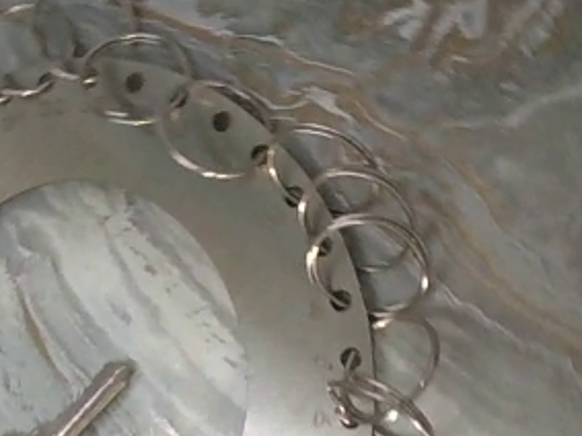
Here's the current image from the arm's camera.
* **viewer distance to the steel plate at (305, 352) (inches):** 6.3
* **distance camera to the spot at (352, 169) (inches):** 6.3
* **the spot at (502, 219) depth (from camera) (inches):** 5.8
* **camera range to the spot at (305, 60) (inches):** 6.6
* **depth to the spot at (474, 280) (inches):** 5.8
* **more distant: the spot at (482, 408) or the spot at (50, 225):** spot at (50, 225)
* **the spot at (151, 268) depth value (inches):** 7.0
